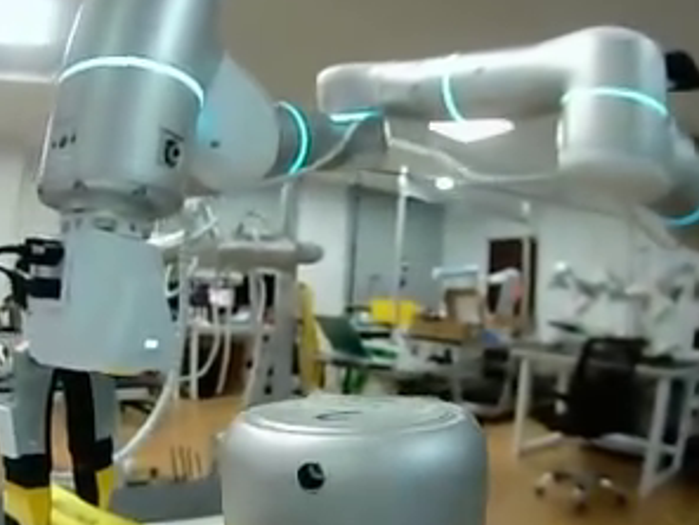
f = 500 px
nearer of point (289, 72) and point (213, 292) ... point (289, 72)
spatial distance point (407, 230) to point (79, 178) (metres) ... 4.92
viewer distance to point (558, 27) (metres) ... 2.48
